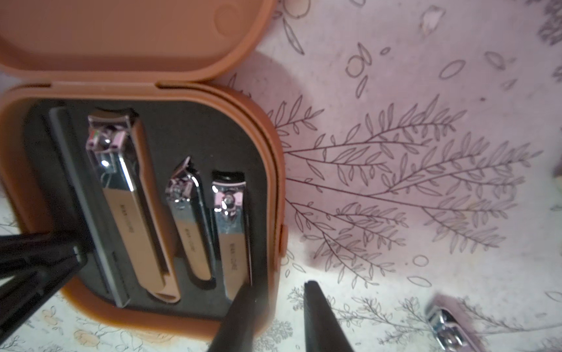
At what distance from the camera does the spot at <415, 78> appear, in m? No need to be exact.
0.07
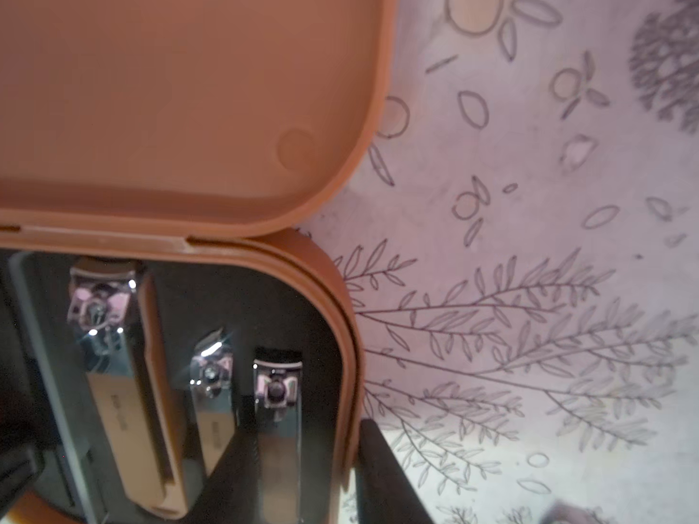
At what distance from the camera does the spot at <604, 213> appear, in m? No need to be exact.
0.08
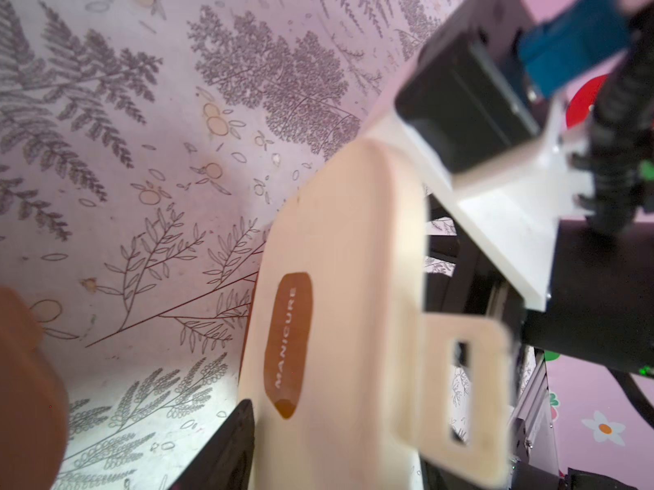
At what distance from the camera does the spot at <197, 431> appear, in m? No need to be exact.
0.13
